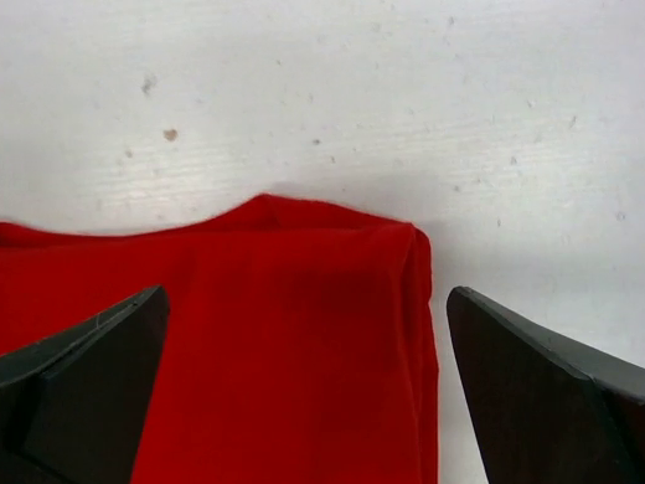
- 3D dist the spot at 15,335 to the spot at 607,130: 28.7 cm.
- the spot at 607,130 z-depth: 20.9 cm.
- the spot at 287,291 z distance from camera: 21.7 cm.
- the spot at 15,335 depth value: 23.2 cm.
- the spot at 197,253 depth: 22.8 cm.
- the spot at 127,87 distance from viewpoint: 23.7 cm.
